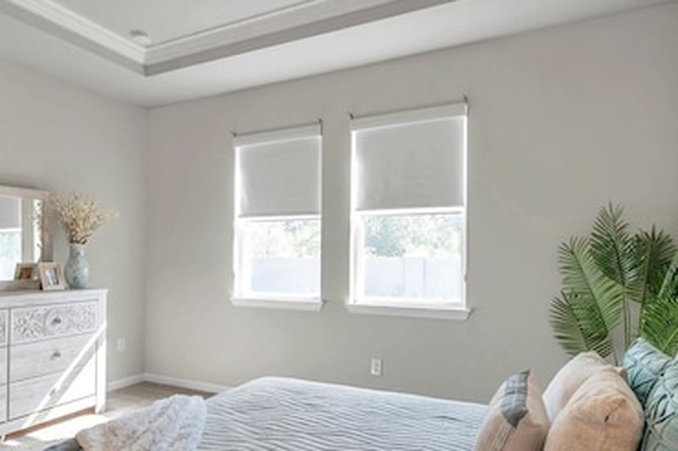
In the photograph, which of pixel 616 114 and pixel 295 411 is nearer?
pixel 295 411

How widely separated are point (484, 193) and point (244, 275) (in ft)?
7.15

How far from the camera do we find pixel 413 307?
11.7ft

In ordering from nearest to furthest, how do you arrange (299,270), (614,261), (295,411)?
(295,411) → (614,261) → (299,270)

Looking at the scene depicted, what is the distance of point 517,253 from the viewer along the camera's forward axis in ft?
10.8

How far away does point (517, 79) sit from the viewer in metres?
3.37

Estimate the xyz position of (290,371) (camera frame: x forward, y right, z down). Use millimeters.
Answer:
(3928, -415, 1221)

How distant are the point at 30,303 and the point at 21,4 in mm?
1929

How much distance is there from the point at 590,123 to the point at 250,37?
7.71ft

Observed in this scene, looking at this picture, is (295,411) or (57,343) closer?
(295,411)

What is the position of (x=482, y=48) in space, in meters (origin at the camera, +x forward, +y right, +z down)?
(3.47, 0.97, -1.20)

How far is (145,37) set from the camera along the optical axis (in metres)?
3.62

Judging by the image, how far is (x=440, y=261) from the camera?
359 cm

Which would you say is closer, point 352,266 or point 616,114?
point 616,114

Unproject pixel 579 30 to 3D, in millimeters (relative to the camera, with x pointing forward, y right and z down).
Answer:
(3221, 1500, -1213)

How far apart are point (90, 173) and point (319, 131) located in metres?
2.06

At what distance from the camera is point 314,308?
12.7 feet

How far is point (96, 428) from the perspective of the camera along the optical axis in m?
1.57

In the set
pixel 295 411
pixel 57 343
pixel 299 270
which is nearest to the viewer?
pixel 295 411

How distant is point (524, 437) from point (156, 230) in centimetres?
415

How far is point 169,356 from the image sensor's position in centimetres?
449

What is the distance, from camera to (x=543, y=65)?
3301 mm

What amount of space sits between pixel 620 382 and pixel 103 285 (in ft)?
13.7
